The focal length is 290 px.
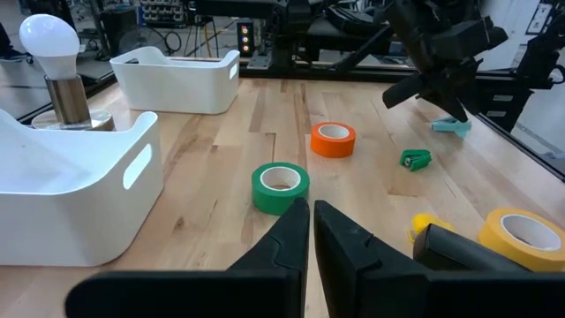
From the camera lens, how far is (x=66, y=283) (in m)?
0.216

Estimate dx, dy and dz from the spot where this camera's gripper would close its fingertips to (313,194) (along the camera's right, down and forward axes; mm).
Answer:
(22, 17, 210)

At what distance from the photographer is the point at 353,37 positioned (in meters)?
0.902

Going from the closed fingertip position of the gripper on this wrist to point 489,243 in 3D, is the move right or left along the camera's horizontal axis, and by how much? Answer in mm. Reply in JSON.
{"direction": "right", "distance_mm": 174}

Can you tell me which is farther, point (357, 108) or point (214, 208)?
point (357, 108)

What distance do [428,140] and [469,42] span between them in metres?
0.143

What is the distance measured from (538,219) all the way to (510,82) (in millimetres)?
577

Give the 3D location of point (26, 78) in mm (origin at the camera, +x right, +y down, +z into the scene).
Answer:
(-2983, -965, 3258)

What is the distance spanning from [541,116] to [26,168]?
334.5cm

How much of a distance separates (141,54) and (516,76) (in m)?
0.848

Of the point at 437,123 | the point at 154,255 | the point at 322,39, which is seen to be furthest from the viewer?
the point at 322,39

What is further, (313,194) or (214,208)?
(313,194)

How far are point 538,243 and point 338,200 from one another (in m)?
0.178

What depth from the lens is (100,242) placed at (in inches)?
8.55

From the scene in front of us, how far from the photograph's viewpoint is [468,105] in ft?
1.410

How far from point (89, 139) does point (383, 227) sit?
1.040 ft

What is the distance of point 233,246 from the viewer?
25.2cm

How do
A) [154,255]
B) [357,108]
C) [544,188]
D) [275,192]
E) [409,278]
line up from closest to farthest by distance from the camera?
[409,278], [154,255], [275,192], [544,188], [357,108]

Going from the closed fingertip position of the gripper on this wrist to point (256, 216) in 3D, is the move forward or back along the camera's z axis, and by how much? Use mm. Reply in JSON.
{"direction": "forward", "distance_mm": 176}

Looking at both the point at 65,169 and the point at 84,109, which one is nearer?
the point at 65,169

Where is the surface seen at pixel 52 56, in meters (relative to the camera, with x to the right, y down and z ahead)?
(-0.288, -0.130, 0.350)

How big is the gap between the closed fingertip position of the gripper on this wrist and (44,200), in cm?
18.0

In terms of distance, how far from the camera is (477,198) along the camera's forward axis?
32.4 cm

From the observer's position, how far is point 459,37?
362 mm

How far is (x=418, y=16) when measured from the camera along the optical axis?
1.332 feet

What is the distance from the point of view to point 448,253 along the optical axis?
7.41 inches

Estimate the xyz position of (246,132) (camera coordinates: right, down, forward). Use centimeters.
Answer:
(-5.9, -4.6, 44.3)
